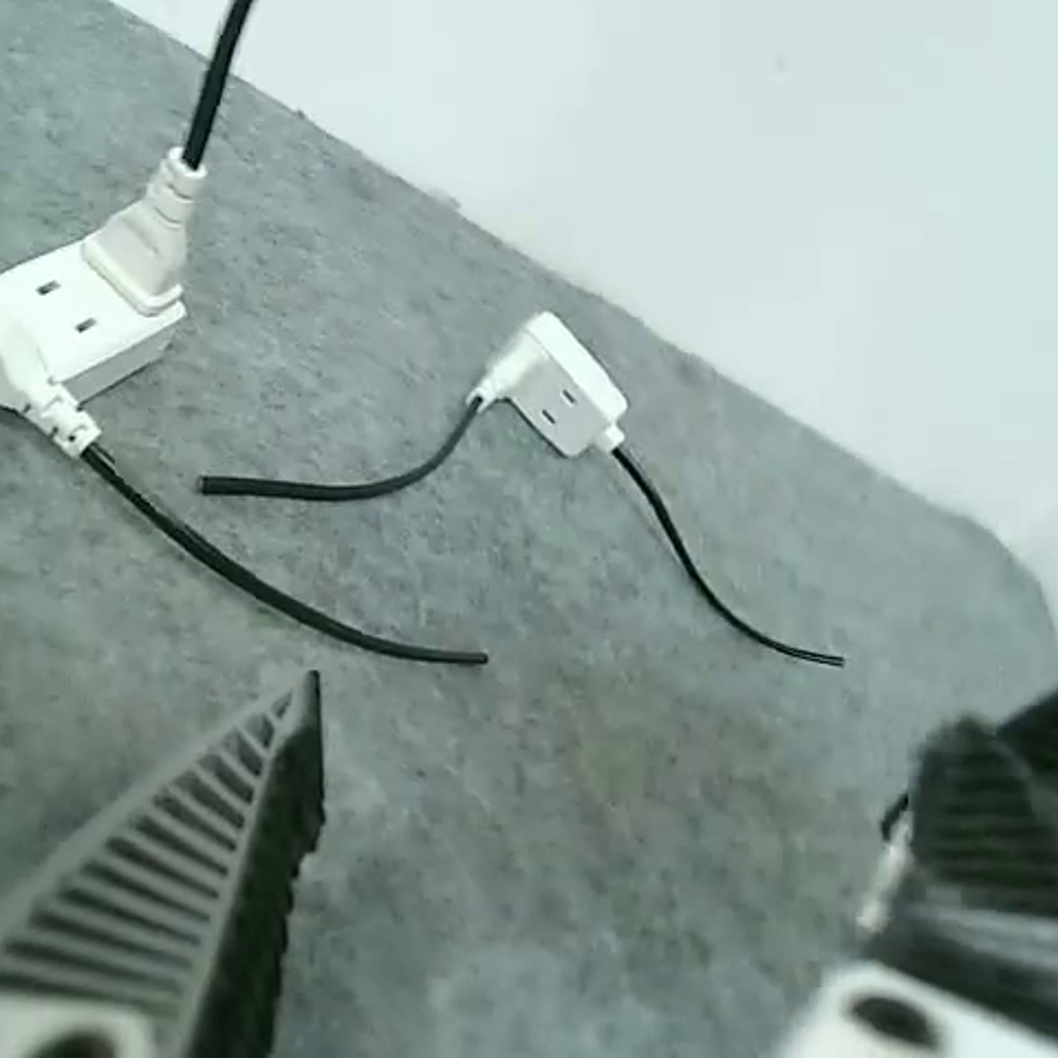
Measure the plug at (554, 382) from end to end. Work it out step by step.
True size ≈ 5.0 cm
Edge pixels: (503, 350), (615, 421)
Size in the image = √((615 − 503)² + (421 − 350)²) = 133 px
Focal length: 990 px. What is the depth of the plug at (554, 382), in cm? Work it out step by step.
Depth = focal length × true size ÷ size in the image = 990 × 5.0 ÷ 133 = 37.2 cm
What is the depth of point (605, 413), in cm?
36.7
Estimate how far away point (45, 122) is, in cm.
30.4
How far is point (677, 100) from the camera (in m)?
0.430
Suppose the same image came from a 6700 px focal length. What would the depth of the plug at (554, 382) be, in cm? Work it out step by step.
Depth = focal length × true size ÷ size in the image = 6700 × 5.0 ÷ 133 = 251.9 cm
